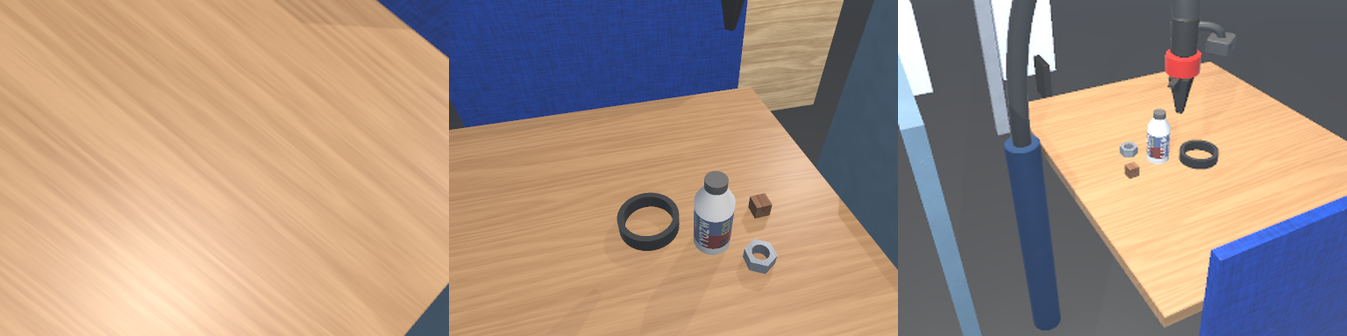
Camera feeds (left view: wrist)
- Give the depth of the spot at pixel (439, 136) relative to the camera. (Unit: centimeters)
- 36.7 cm
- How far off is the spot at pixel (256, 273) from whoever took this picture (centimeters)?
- 35.6 cm
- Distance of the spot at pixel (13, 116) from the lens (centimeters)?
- 34.4 cm
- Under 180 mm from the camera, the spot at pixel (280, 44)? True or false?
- false
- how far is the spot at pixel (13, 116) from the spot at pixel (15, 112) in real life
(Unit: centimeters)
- 0.3 cm
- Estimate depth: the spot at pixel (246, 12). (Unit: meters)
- 0.358 m
